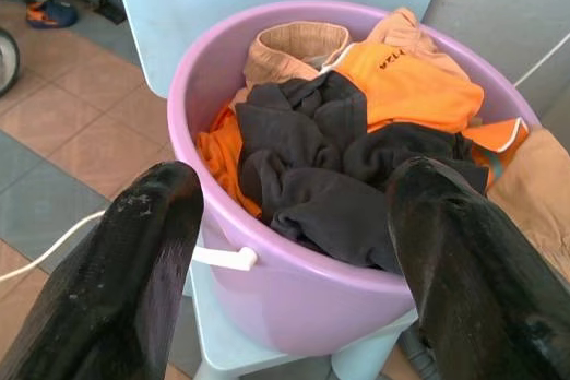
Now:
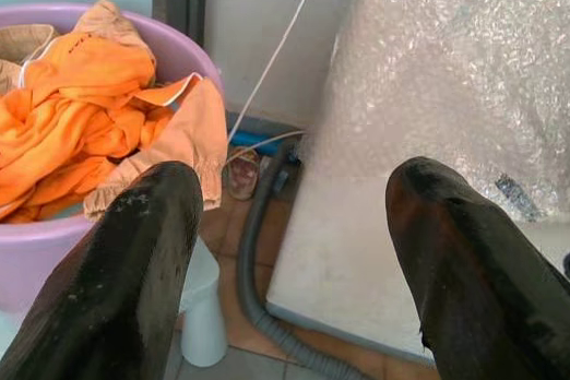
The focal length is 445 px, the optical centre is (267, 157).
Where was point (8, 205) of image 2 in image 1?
hidden
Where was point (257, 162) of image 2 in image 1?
hidden
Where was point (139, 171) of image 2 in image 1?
hidden
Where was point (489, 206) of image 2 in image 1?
on the gripper
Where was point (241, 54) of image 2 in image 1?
hidden
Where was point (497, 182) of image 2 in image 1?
out of view
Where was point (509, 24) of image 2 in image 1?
out of view
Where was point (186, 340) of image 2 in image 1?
[344, 355]
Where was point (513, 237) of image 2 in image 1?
on the gripper
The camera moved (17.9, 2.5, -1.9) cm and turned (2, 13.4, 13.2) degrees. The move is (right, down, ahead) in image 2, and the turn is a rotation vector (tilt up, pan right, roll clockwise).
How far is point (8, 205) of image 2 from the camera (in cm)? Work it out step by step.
Match in image 1: hidden, so can't triangulate
Depth: about 35.8 cm
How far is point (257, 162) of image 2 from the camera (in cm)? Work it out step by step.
Match in image 1: hidden, so can't triangulate
Depth: about 110.1 cm
